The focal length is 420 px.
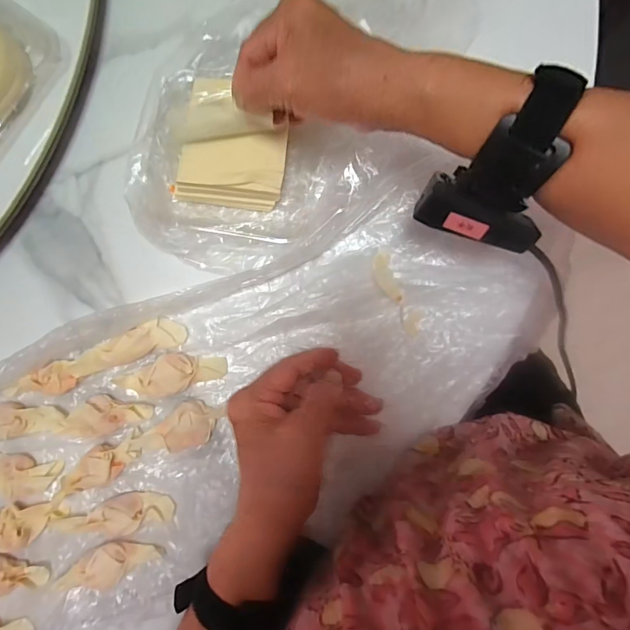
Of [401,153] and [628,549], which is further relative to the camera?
[401,153]

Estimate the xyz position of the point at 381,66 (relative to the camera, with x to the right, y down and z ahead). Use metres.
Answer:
(0.032, -0.131, 0.236)

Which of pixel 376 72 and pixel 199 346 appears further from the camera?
pixel 199 346

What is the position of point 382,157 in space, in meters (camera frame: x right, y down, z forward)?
(0.045, -0.115, 0.324)

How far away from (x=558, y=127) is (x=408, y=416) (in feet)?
0.685

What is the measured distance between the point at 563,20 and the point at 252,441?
412mm

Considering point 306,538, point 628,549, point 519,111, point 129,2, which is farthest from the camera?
point 129,2

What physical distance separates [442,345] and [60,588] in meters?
0.366

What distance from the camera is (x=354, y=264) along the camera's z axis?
348 mm

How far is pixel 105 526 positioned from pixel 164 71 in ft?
1.232

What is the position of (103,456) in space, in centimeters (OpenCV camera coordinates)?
(-16.9, 11.3, 31.1)

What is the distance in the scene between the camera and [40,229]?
1.135 ft

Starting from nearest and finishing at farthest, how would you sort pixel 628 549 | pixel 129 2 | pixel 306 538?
1. pixel 628 549
2. pixel 306 538
3. pixel 129 2

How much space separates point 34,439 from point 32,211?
20.1cm

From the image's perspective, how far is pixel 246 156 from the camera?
1.041 feet

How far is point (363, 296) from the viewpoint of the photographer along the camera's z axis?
0.348m

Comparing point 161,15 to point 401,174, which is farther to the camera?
point 161,15

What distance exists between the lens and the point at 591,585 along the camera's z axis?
0.177 m

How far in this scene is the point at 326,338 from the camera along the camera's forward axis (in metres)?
0.341

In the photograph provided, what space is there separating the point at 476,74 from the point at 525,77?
0.021 m

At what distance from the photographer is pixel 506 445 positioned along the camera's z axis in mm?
322

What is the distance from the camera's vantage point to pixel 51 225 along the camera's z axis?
13.64 inches

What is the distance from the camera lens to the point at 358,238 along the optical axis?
0.352 metres
